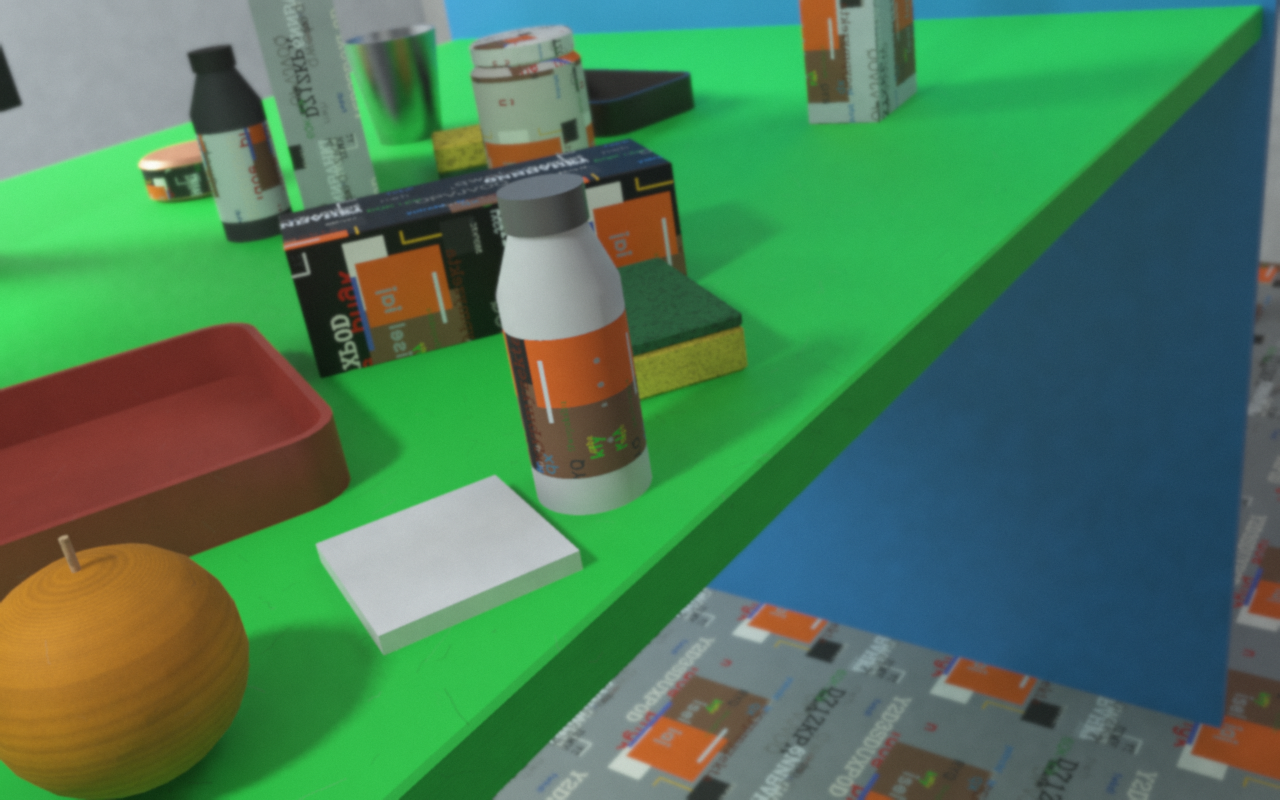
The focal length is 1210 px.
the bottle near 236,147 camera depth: 82.2 cm
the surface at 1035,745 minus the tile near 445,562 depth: 104.1 cm
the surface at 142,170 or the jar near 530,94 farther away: The surface at 142,170
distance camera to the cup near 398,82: 104.4 cm
